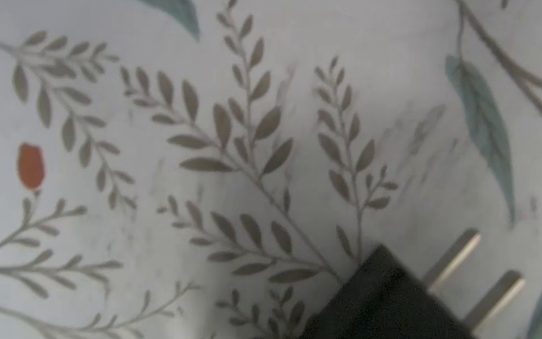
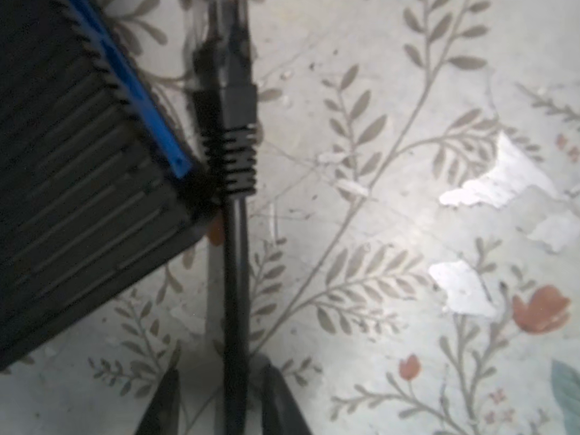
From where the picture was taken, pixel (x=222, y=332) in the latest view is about 3.8 in away.
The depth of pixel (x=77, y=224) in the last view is 2.3 in.
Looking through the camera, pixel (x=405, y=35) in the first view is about 3.5 in away.
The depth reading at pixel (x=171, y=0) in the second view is 2.9 in.
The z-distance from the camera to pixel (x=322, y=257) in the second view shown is 3.7 in.
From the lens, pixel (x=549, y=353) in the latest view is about 4.1 in away.
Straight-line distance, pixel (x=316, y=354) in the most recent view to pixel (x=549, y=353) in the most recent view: 2.2 in.
